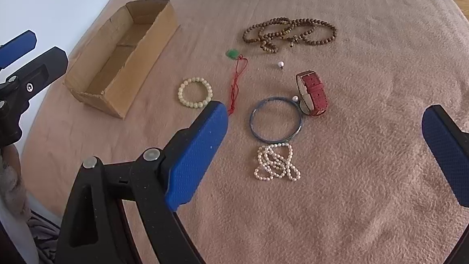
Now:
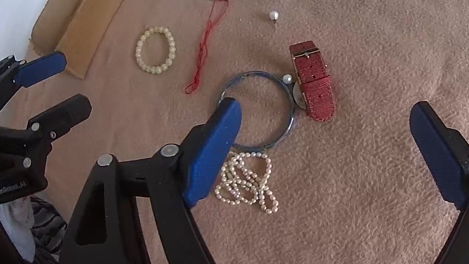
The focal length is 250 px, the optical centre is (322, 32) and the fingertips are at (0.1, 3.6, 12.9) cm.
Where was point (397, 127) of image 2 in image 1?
[368, 116]
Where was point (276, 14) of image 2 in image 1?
[282, 63]
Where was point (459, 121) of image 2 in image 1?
[409, 108]
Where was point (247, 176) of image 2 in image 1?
[276, 159]
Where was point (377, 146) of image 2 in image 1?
[357, 128]
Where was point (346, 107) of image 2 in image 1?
[334, 110]
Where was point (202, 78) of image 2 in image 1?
[236, 106]
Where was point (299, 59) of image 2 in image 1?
[303, 77]
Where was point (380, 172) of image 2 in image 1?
[363, 143]
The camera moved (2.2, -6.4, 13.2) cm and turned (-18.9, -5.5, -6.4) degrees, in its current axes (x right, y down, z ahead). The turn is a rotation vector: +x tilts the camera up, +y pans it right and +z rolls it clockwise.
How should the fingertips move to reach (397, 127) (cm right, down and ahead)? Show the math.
In image 1: (368, 116)
Lens distortion: significant, but it mostly cancels in the depth
Corrected for the turn = (368, 116) rotated by (18.9, 5.5, 6.4) degrees = (385, 37)
Disparity in y = 37 - 127 = -90 px
Pixels from centre = 37 - 32 = 5 px
Depth = (focal length · move down - pixels from centre · move ahead) / disparity = (250 · (-6.4) - 5 · 13.2) / (-90) = (-1600 - 66) / (-90) = -1666 / (-90) = 18.5 cm
Right of the camera ≈ 6.1 cm
Down from the camera ≈ 7.7 cm
Offset = (right, down, depth) - fingertips = (6.1, 7.7, 18.5) - (0.1, 3.6, 12.9) = (6.0, 4.1, 5.6) cm
Between the fingers? no
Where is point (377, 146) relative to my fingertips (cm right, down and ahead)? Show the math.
In image 1: (357, 128)
Lens distortion: significant, but it mostly cancels in the depth
Corrected for the turn = (357, 128) rotated by (18.9, 5.5, 6.4) degrees = (373, 46)
Disparity in y = 46 - 146 = -100 px
Pixels from centre = 46 - 32 = 14 px
Depth = (focal length · move down - pixels from centre · move ahead) / disparity = (250 · (-6.4) - 14 · 13.2) / (-100) = (-1600 - 184.8) / (-100) = -1784.8 / (-100) = 17.8 cm
Right of the camera ≈ 4.3 cm
Down from the camera ≈ 8.9 cm
Offset = (right, down, depth) - fingertips = (4.3, 8.9, 17.8) - (0.1, 3.6, 12.9) = (4.2, 5.3, 4.9) cm
Between the fingers? no
